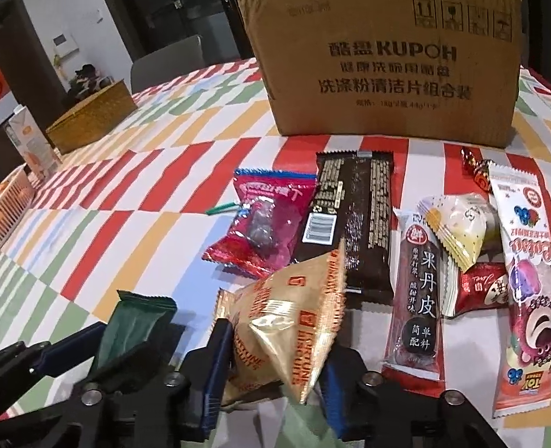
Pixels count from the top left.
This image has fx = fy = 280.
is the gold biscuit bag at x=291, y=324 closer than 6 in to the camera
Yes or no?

Yes

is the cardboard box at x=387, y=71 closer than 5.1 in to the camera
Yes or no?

No

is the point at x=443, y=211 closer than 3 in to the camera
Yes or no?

No

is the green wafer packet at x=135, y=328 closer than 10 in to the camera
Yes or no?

Yes

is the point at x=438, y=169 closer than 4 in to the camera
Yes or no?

No

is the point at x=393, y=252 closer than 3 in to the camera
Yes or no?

No

